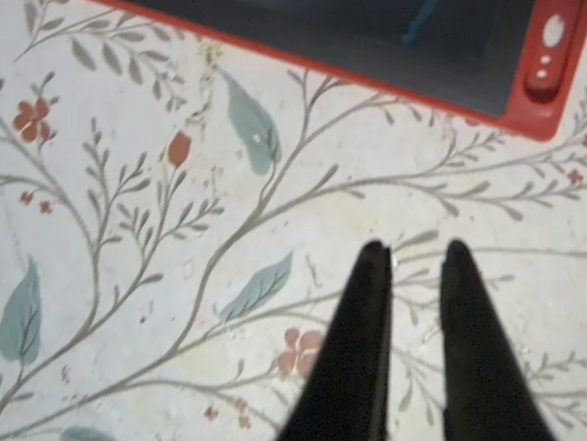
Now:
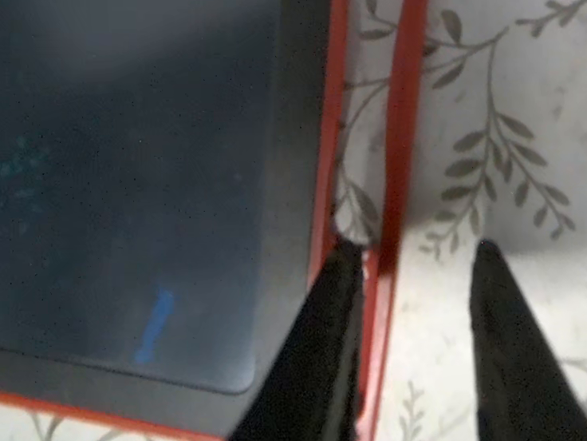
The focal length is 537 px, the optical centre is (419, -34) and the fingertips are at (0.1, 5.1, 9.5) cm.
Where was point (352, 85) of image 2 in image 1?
out of view
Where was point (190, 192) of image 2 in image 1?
out of view
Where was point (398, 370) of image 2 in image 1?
[581, 78]
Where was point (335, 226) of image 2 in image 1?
out of view
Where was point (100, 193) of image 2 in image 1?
out of view
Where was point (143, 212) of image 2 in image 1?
out of view
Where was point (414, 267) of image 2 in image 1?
out of view
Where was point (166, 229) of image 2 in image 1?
out of view
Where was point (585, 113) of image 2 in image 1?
out of view
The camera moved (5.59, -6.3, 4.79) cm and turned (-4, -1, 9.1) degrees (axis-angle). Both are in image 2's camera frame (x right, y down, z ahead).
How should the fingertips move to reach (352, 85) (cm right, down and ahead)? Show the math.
In image 1: out of view, so can't triangulate
Depth by eye ≈ 9.9 cm
Right of the camera ≈ -1.2 cm
Down from the camera ≈ 2.0 cm
From the fingertips = (right, down, depth) − fingertips = (-1.2, 2.0, 9.9) − (0.1, 5.1, 9.5) = (-1.3, -3.1, 0.4) cm
Between the fingers? no
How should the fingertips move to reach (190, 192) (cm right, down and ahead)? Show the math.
In image 1: out of view, so can't triangulate
Depth by eye ≈ 10.1 cm
Right of the camera ≈ -4.3 cm
Down from the camera ≈ 4.0 cm
From the fingertips = (right, down, depth) − fingertips = (-4.3, 4.0, 10.1) − (0.1, 5.1, 9.5) = (-4.4, -1.1, 0.6) cm
Between the fingers? maybe
